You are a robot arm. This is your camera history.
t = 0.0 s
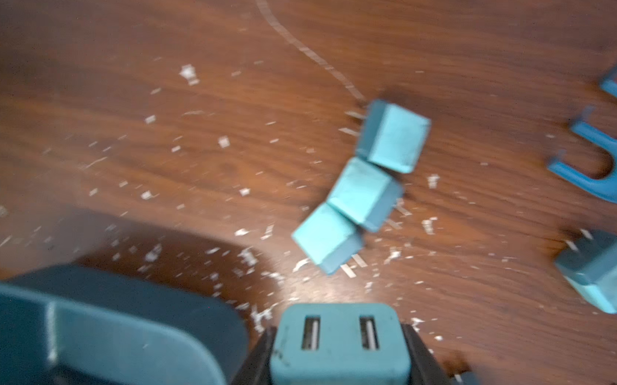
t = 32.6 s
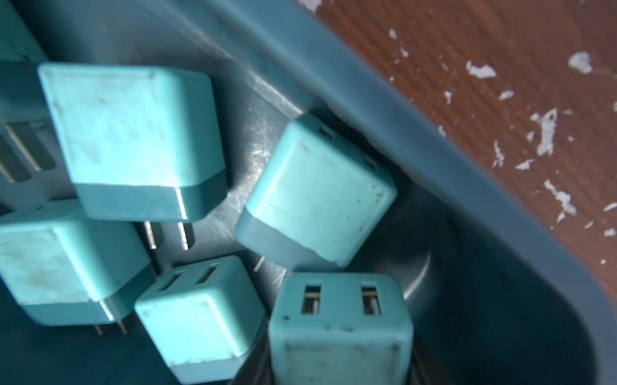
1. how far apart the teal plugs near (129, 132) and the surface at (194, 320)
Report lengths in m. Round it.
0.07
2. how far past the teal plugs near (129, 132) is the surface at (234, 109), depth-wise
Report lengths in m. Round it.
0.02
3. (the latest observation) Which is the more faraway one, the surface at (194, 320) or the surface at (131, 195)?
surface at (194, 320)
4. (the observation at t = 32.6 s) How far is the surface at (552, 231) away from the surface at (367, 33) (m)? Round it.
0.11
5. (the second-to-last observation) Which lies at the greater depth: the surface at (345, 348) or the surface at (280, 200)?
surface at (280, 200)
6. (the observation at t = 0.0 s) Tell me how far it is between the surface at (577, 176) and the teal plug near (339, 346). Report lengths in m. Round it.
0.23
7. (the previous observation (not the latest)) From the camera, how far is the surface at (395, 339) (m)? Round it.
0.07
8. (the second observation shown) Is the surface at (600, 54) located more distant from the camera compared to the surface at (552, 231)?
No.
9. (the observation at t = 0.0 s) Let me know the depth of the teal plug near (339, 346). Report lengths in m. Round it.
0.07
